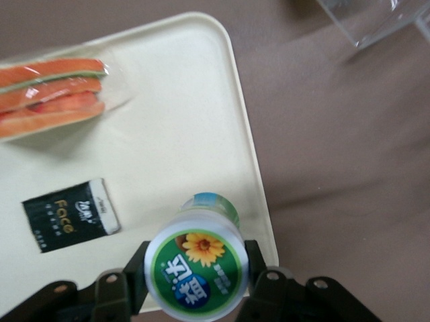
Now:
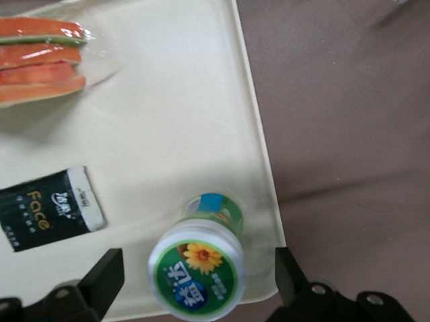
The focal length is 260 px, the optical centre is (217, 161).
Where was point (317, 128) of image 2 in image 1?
[300, 145]
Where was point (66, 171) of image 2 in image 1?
[88, 182]
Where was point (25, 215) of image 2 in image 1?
[52, 220]
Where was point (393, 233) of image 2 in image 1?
[367, 235]
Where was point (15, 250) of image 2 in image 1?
[42, 251]
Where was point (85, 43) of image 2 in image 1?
[106, 75]
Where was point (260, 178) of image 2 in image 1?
[253, 187]
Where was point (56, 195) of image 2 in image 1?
[80, 203]
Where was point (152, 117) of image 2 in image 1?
[161, 137]
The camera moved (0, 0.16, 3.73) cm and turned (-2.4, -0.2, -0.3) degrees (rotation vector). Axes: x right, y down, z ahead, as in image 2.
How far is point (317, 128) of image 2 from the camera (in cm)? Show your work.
Same point in image 1: (300, 145)
Lens distortion: small
With the camera's turn undone = (300, 145) rotated by (2.4, 0.2, 0.3) degrees = (301, 134)
Disparity in x = 301 - 317 = -16 px
Pixels from centre = 301 - 217 = 84 px
Depth = (focal length · move right - pixels from centre · move ahead) / disparity = (260 · 0 - 84 · 3.73) / (-16) = (0 - 313.32) / (-16) = -313.32 / (-16) = 19.6 cm
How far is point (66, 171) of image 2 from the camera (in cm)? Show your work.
Same point in image 1: (88, 182)
Lens distortion: small
With the camera's turn undone = (88, 182) rotated by (2.4, 0.2, 0.3) degrees = (89, 170)
Disparity in x = 89 - 66 = 23 px
Pixels from centre = 89 - 217 = -128 px
Depth = (focal length · move right - pixels from centre · move ahead) / disparity = (260 · 0 - (-128) · 3.73) / 23 = (0 - (-477.44)) / 23 = 477.44 / 23 = 20.8 cm
